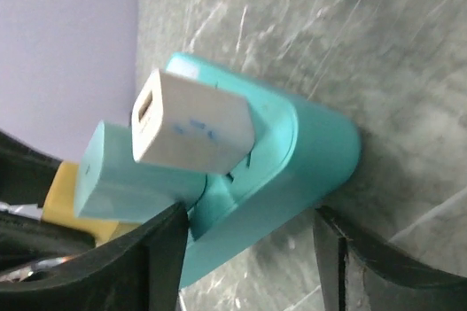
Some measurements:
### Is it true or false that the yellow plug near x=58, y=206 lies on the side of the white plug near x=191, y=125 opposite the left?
false

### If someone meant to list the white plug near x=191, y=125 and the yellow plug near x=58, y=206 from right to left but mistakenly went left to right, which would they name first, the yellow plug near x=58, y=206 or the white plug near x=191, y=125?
the yellow plug

